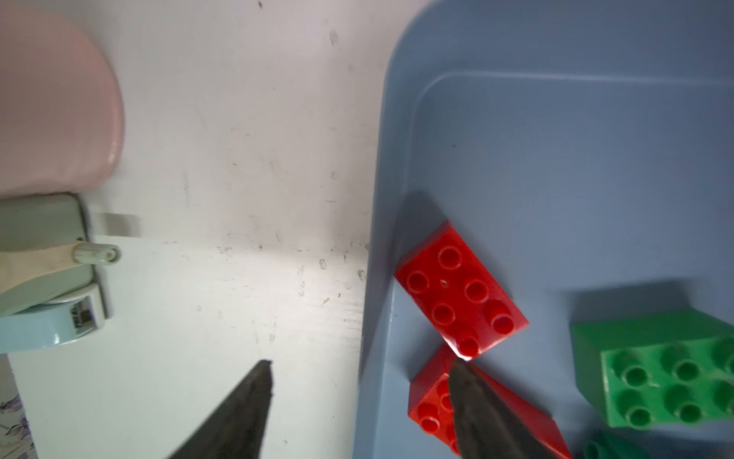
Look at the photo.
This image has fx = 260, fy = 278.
Based on the image, should the gripper go left or right to retreat from the green brick at (653, 364)?
left

Is the direct distance between the grey-blue tray at (556, 128) and the gripper's fingertips over 20 cm?
No.

